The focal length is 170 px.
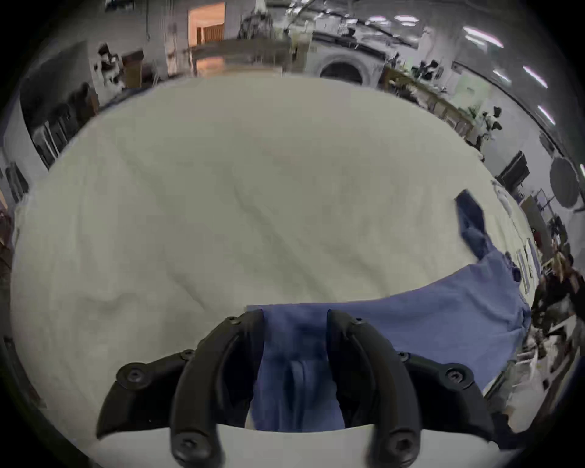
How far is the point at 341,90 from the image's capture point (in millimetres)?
454

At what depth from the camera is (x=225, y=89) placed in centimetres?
33.8

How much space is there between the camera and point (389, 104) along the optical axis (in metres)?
0.497
